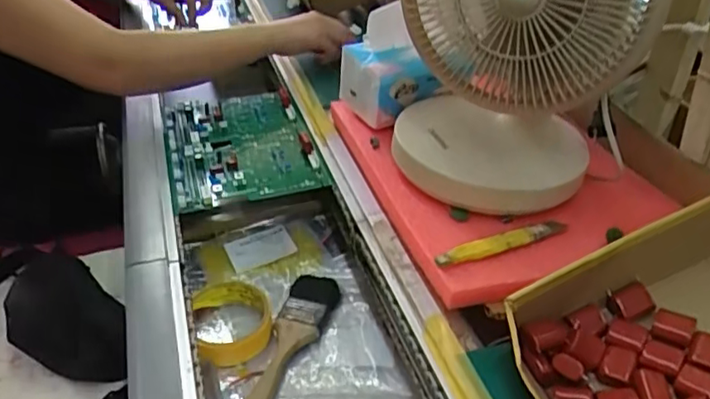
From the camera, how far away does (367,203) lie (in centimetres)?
61.3

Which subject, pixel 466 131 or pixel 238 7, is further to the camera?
pixel 238 7

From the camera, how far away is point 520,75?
0.53 metres

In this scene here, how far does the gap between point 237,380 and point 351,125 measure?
317 mm

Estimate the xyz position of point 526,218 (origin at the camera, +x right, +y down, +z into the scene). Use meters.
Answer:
(0.161, 0.018, 0.569)

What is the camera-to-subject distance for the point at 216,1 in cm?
94.4

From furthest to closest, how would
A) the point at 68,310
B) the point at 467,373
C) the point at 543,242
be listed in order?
1. the point at 68,310
2. the point at 543,242
3. the point at 467,373

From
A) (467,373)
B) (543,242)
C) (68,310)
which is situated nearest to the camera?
(467,373)

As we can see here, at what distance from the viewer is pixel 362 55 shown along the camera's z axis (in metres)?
0.67

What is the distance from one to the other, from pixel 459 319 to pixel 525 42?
0.760 feet

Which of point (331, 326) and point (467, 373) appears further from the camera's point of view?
point (331, 326)

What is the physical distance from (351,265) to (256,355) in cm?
15.3

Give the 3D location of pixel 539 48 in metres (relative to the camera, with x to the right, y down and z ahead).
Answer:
(0.150, -0.122, 0.493)

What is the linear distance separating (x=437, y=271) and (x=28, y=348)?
51.5cm

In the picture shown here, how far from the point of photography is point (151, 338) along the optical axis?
479mm

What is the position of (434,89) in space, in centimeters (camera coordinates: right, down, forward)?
(9.1, -12.6, 69.8)

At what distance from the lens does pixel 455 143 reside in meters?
0.59

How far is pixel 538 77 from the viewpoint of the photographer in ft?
1.70

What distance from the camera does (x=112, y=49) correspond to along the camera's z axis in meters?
0.72

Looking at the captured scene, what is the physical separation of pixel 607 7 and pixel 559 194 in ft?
0.57

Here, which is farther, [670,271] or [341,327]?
[341,327]

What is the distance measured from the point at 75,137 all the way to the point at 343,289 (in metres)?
0.40

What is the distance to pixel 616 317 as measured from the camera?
467 millimetres
